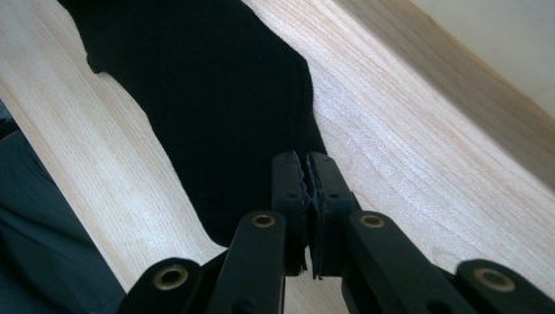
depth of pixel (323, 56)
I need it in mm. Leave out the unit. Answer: 148
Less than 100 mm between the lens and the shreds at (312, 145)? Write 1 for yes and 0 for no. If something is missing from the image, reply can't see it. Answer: can't see it
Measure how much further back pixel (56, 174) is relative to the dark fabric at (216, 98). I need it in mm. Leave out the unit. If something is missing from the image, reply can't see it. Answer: 22
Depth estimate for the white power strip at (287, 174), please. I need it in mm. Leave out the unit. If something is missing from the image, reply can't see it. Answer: can't see it
